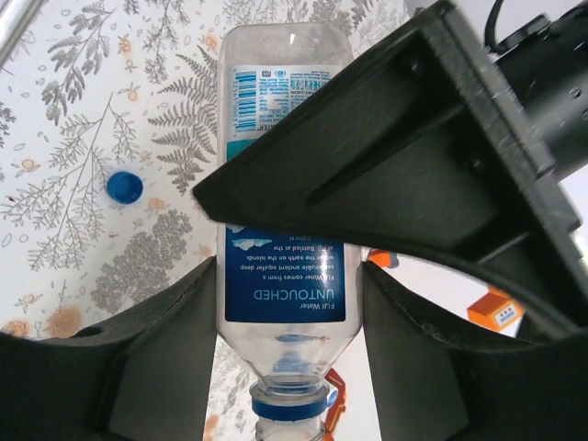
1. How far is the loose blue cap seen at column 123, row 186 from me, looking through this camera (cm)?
~35.0 cm
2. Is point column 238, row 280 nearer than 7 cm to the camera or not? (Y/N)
N
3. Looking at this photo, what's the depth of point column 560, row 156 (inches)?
~5.3 in
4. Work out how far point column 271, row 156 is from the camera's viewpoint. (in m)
~0.105 m
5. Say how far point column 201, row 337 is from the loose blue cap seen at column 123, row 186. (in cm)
~28.7 cm
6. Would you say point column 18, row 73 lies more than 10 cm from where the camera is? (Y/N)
Y
